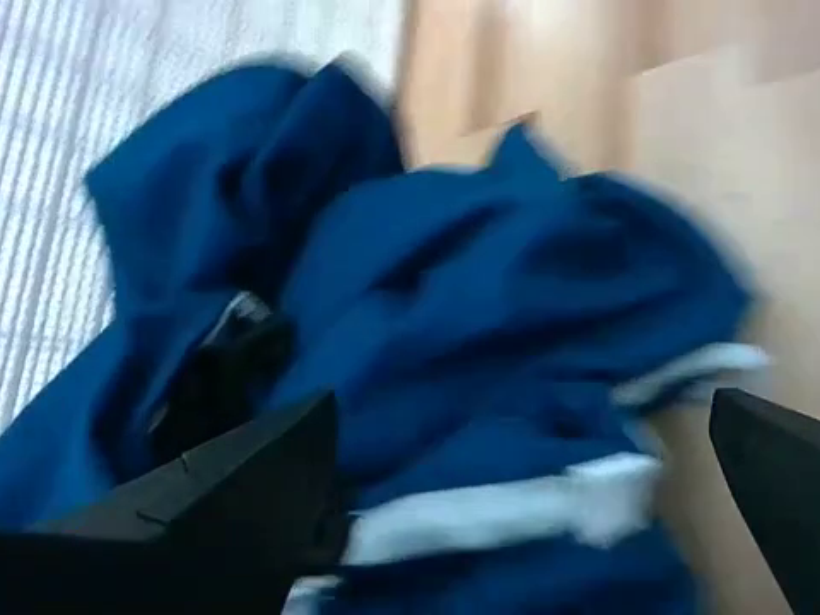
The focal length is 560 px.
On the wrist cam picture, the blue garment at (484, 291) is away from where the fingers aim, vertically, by 0.015 m up.
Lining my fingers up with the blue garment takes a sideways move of 0.008 m to the left.
